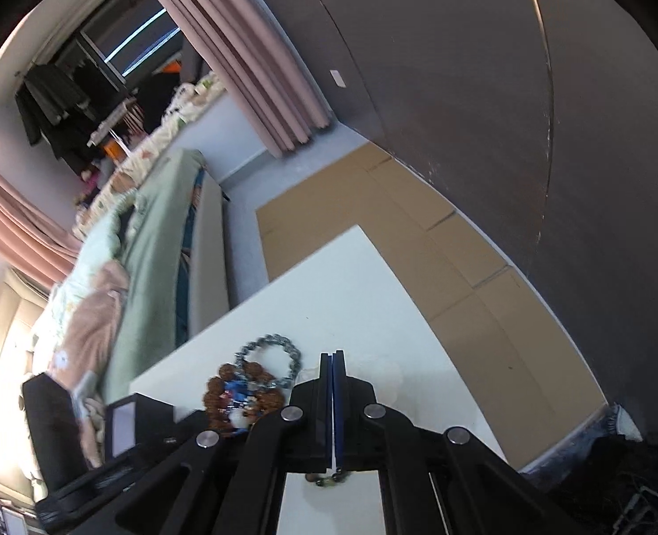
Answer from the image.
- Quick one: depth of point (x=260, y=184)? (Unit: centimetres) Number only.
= 154
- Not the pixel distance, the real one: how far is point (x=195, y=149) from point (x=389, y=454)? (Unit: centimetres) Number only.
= 179
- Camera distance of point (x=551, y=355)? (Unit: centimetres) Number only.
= 45
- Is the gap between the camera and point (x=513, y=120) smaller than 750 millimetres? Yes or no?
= Yes
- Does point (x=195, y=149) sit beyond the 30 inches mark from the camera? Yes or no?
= Yes
